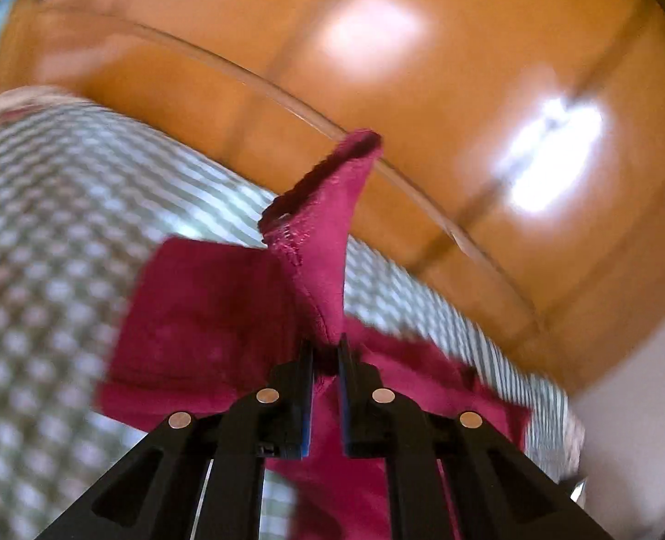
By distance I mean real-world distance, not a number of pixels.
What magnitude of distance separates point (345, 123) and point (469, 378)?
462mm

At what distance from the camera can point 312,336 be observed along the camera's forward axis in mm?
116

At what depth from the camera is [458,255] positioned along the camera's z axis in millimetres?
524

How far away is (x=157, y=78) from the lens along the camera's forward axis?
33.9 cm

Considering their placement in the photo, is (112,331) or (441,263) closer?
(112,331)

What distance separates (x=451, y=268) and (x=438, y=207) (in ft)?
0.47

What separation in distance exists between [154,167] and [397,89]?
363 mm

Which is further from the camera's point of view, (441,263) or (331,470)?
(441,263)

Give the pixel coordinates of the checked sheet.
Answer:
(49,250)

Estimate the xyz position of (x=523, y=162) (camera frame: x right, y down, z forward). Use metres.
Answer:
(0.341, -0.191, 0.396)

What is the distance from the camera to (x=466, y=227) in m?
0.49

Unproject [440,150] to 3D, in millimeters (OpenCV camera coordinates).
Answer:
(177, -194, 410)

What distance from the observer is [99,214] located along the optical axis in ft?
0.69

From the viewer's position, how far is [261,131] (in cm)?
41.0

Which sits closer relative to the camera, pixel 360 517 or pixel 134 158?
pixel 360 517

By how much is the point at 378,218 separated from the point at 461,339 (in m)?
0.28

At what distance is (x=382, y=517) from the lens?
18.0 centimetres

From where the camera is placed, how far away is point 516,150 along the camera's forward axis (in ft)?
1.26
